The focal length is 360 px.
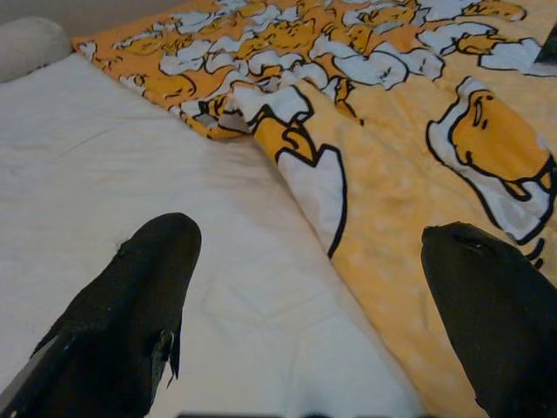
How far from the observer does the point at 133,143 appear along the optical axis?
54.9 centimetres

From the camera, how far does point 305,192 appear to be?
340 mm

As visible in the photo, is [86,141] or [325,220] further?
[86,141]

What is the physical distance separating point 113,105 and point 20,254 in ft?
1.180

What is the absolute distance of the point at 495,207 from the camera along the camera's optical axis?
13.19 inches

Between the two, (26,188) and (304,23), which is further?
(304,23)

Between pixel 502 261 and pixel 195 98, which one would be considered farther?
pixel 195 98

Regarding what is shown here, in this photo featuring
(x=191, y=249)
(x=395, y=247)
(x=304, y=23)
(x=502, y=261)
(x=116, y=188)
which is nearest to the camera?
(x=502, y=261)

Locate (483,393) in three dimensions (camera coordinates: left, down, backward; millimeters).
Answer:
(-42, 38, -75)

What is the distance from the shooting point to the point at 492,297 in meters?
0.072

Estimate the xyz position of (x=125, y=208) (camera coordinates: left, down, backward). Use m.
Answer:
(0.193, -0.004, -0.436)

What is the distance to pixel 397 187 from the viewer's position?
1.098 feet

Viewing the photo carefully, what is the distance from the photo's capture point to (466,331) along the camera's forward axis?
8.1cm

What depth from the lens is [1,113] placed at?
2.401ft

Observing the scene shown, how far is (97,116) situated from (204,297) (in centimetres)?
48.8

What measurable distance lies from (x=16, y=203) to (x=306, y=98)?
419 mm

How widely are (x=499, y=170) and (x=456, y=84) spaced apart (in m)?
0.189

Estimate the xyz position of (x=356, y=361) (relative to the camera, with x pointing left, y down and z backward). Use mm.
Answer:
(-56, 114, -271)

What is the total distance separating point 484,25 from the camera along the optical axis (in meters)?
0.618

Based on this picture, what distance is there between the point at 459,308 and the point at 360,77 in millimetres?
529

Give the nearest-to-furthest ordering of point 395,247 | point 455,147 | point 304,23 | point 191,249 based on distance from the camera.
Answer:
point 191,249 → point 395,247 → point 455,147 → point 304,23

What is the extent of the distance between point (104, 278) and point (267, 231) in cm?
30.1

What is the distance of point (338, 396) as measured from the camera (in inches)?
10.25
